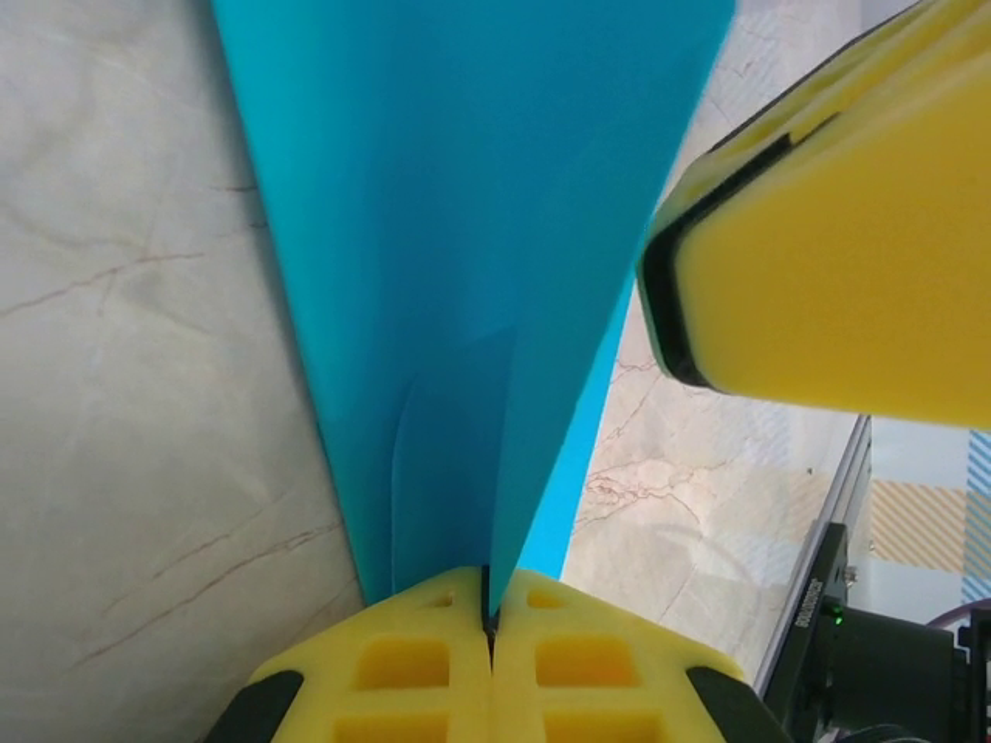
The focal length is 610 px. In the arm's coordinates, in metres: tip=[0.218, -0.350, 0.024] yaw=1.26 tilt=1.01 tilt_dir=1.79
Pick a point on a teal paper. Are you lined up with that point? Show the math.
Teal paper: at (462, 158)
Going straight down, the gripper lands at: (447, 591)
Offset right in the picture: about -0.013 m (measured in the arm's xy plane; from this camera angle, the point appears right of the landing spot)
Offset up in the picture: about 0.063 m
Picture right, in the arm's axes = (cos(yaw), sin(yaw)) = (cos(1.26), sin(1.26)) = (0.306, 0.952)
Picture up, in the arm's axes = (-sin(yaw), cos(yaw)) = (-0.952, 0.306)
Move = offset right * picture right + offset up * picture up = -0.013 * (0.306, 0.952) + 0.063 * (-0.952, 0.306) = (-0.064, 0.007) m
Goal = tip + move = (0.218, -0.350) + (-0.064, 0.007) = (0.154, -0.343) m
Length of the move = sqrt((-0.064)^2 + 0.007^2) = 0.064 m
Lined up (within 0.02 m)? 0.064 >= 0.02, so no
